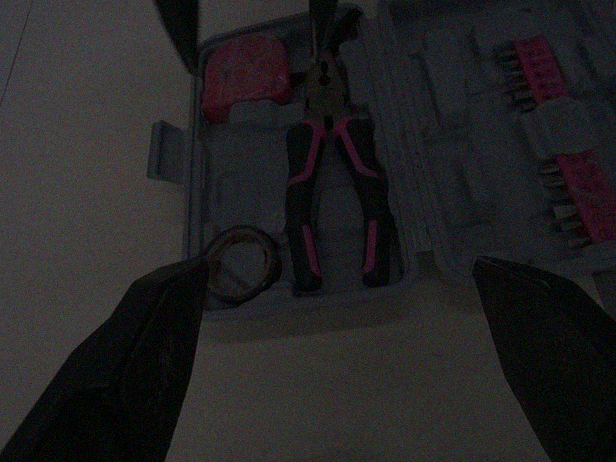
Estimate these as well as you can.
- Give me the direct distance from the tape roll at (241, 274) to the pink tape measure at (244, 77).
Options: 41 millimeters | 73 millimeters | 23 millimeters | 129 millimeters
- 129 millimeters
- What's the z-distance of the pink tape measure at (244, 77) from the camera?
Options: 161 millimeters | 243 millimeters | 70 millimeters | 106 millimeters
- 243 millimeters
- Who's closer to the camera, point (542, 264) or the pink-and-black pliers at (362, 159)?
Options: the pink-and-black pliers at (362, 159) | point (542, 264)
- point (542, 264)
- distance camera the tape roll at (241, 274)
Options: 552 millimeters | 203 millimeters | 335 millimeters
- 203 millimeters
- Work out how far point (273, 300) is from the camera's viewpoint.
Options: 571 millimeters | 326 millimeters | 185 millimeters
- 185 millimeters
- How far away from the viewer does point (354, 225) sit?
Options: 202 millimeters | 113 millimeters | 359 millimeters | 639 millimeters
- 202 millimeters
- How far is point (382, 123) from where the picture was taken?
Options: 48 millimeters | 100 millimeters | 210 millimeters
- 210 millimeters
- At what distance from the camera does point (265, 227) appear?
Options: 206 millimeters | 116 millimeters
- 206 millimeters
